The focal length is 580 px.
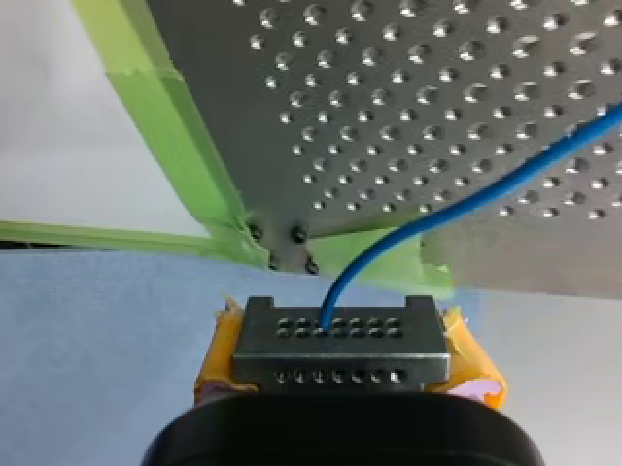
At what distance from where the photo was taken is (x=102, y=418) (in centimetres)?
59.3

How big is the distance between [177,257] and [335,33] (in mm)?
252

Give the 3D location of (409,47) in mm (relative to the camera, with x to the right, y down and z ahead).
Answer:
(40, -76, 242)

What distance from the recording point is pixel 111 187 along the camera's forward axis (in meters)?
0.390

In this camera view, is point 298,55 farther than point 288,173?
No

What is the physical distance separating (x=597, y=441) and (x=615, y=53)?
0.440 meters

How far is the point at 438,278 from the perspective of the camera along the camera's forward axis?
1.141 feet

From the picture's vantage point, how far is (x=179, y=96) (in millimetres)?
303

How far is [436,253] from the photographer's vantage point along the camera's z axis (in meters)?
0.340

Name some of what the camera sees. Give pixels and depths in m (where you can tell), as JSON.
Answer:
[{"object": "blue cable", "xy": [537, 166]}, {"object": "perforated table", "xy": [498, 88], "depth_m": 0.243}]

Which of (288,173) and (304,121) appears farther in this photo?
(288,173)

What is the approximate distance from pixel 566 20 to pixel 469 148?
0.072 m

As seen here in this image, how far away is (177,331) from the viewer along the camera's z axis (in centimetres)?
49.9

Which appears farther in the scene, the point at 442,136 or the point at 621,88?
the point at 442,136

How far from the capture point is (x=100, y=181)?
388 mm

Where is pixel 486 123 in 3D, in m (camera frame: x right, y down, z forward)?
(0.078, -0.049, 0.259)

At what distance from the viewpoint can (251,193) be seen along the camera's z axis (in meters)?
0.344

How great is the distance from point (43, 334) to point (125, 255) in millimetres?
144
